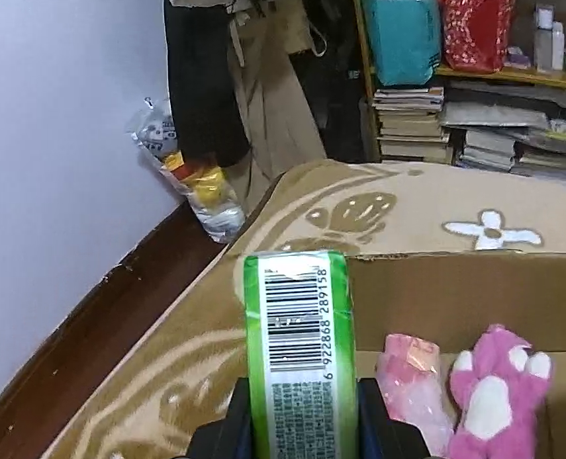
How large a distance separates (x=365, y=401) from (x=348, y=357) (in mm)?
15

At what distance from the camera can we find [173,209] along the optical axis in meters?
1.348

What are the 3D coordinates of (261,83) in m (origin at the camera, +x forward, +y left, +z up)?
(1.078, 0.061, 0.404)

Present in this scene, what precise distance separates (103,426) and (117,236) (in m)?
0.925

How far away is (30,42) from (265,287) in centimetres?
107.4

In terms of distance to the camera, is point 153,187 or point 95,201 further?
point 153,187

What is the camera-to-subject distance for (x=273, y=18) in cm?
99.6

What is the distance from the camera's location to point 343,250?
458 millimetres

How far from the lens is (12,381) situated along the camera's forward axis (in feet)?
2.878

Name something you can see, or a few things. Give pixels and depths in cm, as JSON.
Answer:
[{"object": "green tissue pack", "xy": [303, 383], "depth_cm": 9.5}, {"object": "pink wrapped packet", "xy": [412, 390], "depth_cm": 24.5}, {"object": "pink plush toy", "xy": [495, 403], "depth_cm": 22.0}]

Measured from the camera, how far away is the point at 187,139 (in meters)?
1.076

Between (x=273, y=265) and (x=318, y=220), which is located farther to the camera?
(x=318, y=220)

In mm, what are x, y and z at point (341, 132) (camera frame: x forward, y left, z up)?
(1214, -175, 298)

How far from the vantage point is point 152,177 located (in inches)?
48.83

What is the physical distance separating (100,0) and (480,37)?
101.8 cm

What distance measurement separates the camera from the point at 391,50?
0.968 meters

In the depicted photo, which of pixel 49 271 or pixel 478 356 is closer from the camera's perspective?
pixel 478 356

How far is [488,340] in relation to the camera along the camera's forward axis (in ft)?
0.832
